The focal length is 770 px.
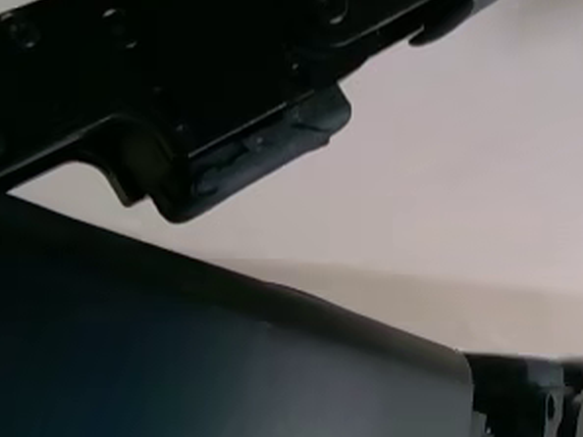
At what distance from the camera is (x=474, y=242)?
70.9cm

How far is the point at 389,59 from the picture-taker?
1.487 feet

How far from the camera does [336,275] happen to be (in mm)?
797

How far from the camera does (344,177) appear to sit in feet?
1.97

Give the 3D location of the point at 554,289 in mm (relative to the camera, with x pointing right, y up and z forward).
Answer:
(288, -78, 823)

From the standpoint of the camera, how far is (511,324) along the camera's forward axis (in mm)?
817

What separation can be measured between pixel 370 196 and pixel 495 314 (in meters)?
0.27

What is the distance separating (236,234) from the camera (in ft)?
2.40

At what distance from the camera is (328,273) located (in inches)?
31.34

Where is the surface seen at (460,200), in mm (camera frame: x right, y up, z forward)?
(139, 14, 626)

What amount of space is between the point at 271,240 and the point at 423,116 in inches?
10.48

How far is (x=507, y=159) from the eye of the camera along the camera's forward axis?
0.56 m

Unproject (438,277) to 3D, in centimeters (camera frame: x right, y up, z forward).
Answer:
(15.6, -6.2, 80.8)

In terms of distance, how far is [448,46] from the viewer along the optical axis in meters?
0.43
